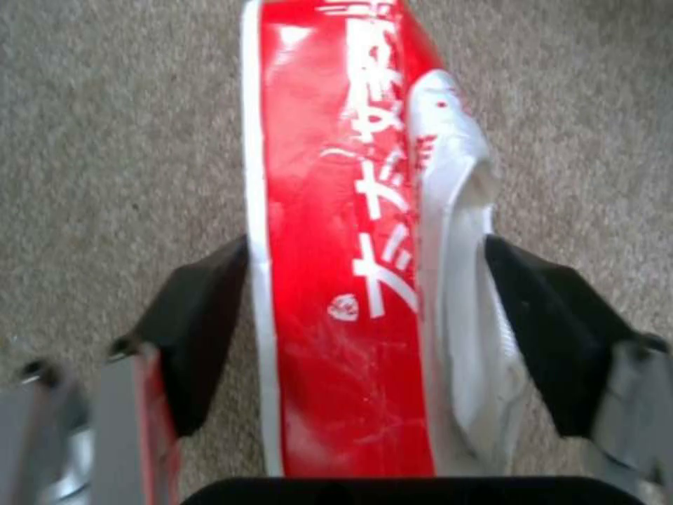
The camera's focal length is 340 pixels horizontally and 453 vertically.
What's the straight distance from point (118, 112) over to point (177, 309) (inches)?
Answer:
Roughly 4.4 inches
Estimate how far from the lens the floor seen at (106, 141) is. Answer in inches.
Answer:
Roughly 6.2 inches
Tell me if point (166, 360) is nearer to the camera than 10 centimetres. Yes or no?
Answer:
Yes
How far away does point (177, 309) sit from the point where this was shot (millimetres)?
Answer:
Roughly 87 millimetres
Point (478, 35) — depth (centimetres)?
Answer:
Roughly 16.5 centimetres
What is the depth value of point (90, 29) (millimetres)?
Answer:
Roughly 160 millimetres
